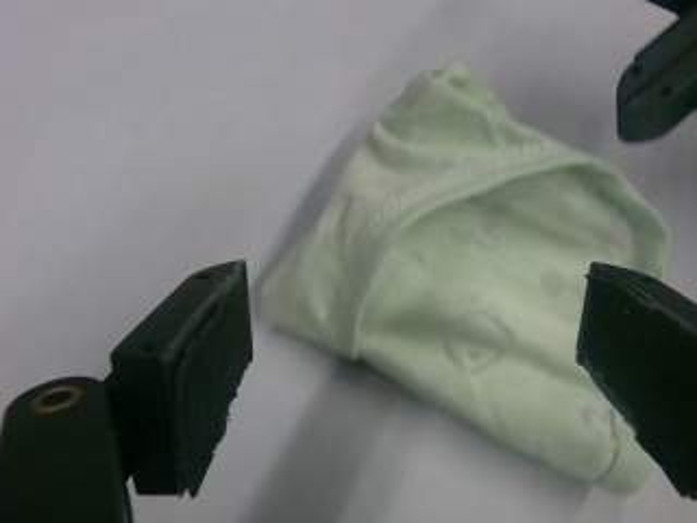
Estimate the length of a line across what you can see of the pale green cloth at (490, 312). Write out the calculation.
True span: about 9.0 cm
Endpoints: (442, 405), (573, 152)
Apparent span = sqrt((573 - 442)^2 + (405 - 152)^2) = 285 px
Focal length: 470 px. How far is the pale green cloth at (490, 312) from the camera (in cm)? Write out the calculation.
Distance from the camera = focal length * true span / apparent span = 470 * 9.0 / 285 = 14.8 cm
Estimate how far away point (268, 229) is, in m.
0.178
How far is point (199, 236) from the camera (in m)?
0.169
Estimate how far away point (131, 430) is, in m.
0.067
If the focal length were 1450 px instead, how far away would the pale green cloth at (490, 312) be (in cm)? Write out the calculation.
Distance from the camera = focal length * true span / apparent span = 1450 * 9.0 / 285 = 45.8 cm
